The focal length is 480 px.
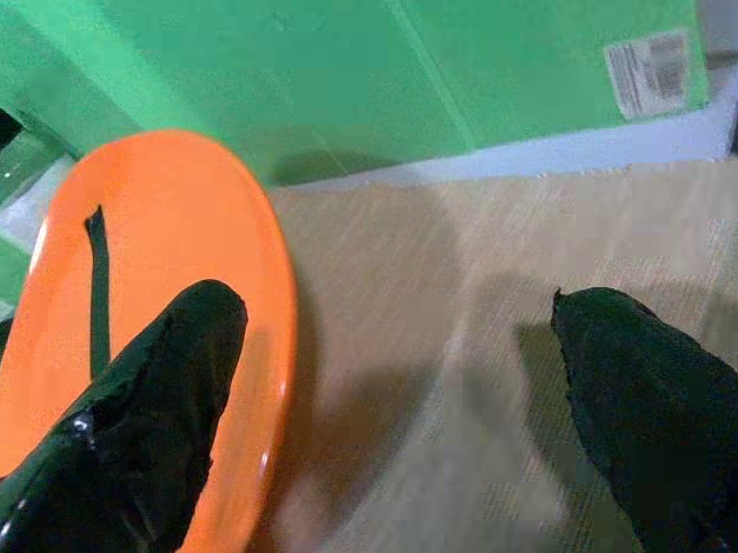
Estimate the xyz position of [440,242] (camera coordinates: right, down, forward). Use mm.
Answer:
(26, -12, 171)

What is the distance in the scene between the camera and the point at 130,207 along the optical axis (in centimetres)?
20.4

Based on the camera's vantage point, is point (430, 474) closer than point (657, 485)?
No

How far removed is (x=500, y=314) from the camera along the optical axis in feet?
0.448

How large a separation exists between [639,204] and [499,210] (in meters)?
0.044

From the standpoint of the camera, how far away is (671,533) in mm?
67

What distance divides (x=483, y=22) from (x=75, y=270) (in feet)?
0.676

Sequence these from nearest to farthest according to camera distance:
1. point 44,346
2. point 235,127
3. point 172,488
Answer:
point 172,488, point 44,346, point 235,127

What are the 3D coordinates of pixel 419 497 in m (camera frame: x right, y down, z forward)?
(0.012, 0.054, 0.118)

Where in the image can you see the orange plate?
(157, 287)

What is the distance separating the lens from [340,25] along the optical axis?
0.586 feet

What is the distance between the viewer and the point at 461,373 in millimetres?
132

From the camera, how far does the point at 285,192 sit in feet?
0.921

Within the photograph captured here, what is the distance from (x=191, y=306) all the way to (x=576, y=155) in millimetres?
132

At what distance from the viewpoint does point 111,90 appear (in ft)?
1.049

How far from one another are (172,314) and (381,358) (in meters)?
0.084

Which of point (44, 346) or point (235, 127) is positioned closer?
point (44, 346)

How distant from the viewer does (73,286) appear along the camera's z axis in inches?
8.80
